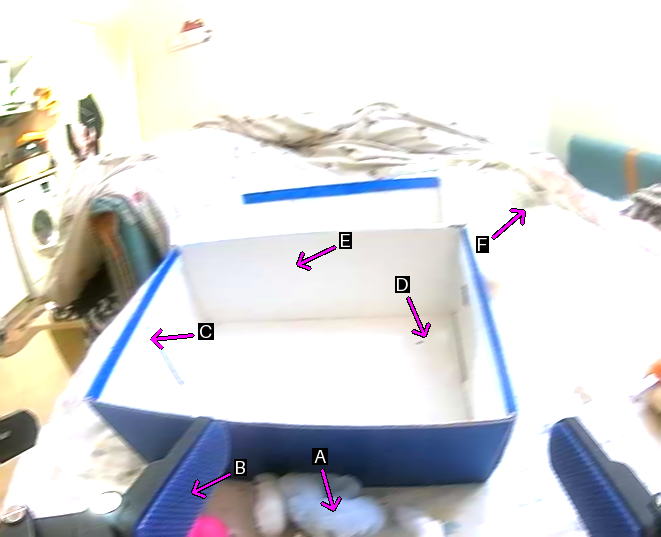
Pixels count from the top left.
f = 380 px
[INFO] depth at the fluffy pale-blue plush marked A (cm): 22.0
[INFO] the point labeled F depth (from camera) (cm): 103.1
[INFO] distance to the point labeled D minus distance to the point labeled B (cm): 34.9
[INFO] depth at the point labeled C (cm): 37.7
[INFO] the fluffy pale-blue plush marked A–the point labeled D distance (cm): 25.1
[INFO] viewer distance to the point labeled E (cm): 43.9
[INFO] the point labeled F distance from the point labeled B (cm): 114.8
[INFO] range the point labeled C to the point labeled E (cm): 18.4
